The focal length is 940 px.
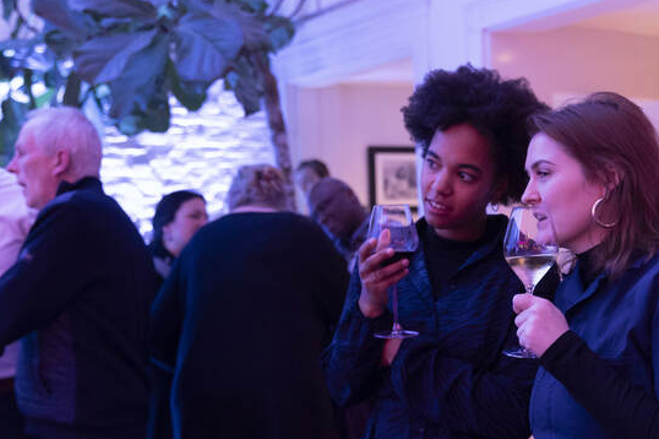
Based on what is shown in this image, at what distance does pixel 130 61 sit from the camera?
394 cm

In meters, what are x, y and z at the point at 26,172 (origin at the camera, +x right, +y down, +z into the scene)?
(-0.78, -0.12, 2.40)

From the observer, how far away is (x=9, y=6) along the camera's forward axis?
14.3 ft

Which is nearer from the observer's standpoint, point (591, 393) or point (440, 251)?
point (591, 393)

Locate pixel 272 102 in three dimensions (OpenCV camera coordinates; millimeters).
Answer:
(-278, -570, 4601)

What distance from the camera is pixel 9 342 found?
214cm

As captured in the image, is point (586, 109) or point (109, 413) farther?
point (109, 413)

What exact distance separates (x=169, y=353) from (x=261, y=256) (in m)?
0.51

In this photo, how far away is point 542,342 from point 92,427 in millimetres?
1296

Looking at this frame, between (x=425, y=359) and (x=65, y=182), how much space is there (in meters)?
1.16

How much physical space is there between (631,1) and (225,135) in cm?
249

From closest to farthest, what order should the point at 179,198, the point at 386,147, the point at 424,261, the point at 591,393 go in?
the point at 591,393, the point at 424,261, the point at 179,198, the point at 386,147

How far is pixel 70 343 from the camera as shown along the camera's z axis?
2.22 metres

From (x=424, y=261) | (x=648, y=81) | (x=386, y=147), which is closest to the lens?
(x=424, y=261)

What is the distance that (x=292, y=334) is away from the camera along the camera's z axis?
9.07 feet

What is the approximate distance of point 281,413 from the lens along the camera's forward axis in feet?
8.91

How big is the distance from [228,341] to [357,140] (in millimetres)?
3052

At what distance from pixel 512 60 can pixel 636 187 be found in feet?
8.50

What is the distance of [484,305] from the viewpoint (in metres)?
1.67

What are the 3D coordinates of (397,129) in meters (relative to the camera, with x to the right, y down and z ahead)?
(0.42, -0.55, 5.81)

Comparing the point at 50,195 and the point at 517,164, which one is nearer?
the point at 517,164

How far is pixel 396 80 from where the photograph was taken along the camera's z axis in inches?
214

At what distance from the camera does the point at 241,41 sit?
381 cm
